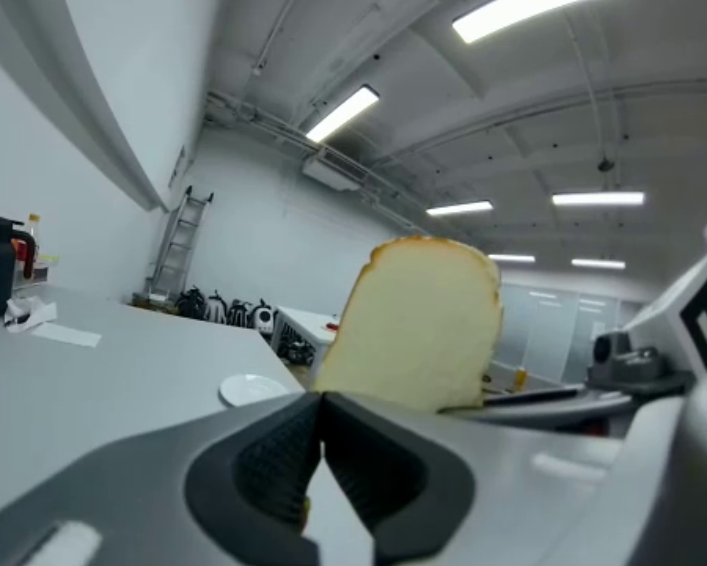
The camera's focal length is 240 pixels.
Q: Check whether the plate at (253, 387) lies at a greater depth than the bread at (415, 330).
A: Yes
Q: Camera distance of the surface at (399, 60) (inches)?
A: About 71.5 in
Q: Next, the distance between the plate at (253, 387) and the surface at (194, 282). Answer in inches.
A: About 122.8 in
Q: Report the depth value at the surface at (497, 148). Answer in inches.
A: About 116.8 in
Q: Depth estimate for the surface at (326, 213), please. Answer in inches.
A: About 158.2 in
